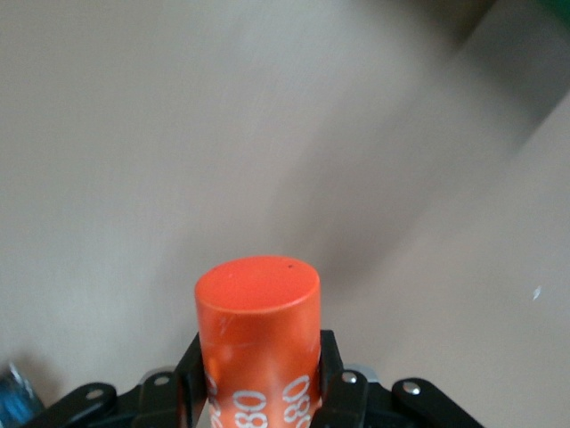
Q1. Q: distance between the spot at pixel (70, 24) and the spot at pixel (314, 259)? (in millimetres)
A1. Around 201 mm.

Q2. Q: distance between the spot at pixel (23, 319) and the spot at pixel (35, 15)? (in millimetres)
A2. Around 189 mm.

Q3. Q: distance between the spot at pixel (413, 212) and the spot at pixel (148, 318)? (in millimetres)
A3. Around 191 mm.

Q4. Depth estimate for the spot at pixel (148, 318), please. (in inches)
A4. Around 9.2 in.

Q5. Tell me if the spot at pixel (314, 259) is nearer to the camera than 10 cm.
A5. Nope.

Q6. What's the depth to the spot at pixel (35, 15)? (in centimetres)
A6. Around 19.4 cm.

